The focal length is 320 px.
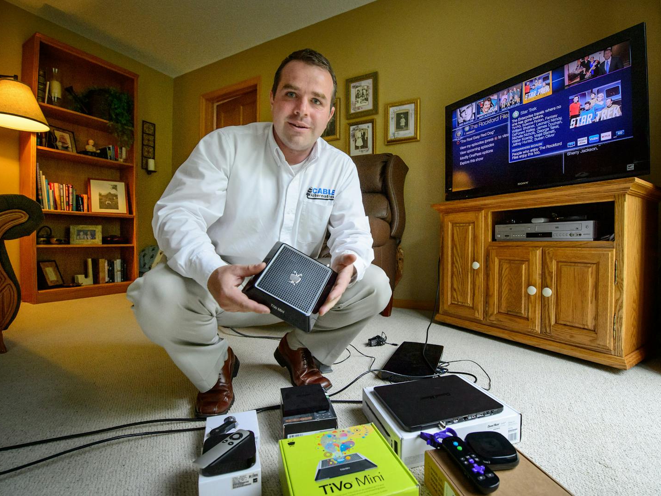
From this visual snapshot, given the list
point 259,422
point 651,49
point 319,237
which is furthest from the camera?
point 651,49

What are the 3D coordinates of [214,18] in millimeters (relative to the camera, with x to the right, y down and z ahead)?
(-1022, -2026, 2852)

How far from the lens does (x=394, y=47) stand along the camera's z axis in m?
2.50

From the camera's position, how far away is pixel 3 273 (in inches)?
51.5

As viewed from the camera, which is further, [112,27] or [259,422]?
[112,27]

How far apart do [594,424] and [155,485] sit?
1.02 metres

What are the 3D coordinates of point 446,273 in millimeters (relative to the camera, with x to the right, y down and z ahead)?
(659, 143, 1837)

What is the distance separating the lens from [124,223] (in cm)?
320

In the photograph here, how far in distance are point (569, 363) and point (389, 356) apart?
0.69 meters

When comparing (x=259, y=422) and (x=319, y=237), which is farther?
(x=319, y=237)

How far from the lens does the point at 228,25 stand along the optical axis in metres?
2.95

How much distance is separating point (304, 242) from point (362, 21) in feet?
7.92

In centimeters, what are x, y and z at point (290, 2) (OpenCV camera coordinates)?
(-33, -200, 263)

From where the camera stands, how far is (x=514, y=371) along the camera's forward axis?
45.8 inches

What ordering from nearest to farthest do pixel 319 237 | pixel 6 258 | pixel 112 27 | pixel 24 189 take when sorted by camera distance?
pixel 319 237
pixel 6 258
pixel 24 189
pixel 112 27

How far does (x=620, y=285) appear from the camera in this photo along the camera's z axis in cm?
117

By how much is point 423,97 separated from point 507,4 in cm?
70

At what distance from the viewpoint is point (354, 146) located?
2655 mm

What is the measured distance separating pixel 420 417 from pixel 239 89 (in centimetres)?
355

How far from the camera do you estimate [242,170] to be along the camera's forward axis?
1.01 metres

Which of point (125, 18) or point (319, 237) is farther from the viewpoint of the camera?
point (125, 18)

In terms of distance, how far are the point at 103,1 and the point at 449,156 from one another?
3.02 metres

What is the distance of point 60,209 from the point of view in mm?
2637
